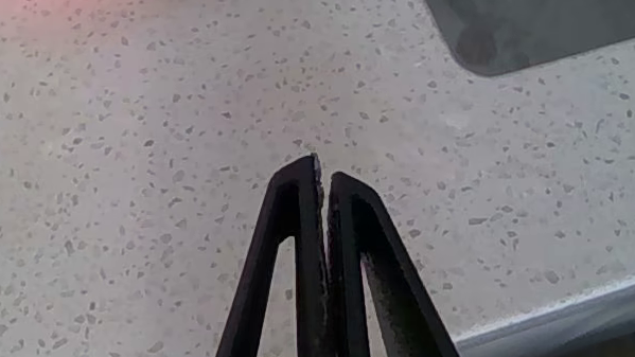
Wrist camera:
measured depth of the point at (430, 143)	29.2 cm
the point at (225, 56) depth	30.4 cm
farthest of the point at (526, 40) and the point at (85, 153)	the point at (526, 40)
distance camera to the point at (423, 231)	27.6 cm
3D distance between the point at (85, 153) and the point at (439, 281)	15.2 cm
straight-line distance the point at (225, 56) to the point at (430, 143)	9.7 cm
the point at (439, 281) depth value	26.8 cm
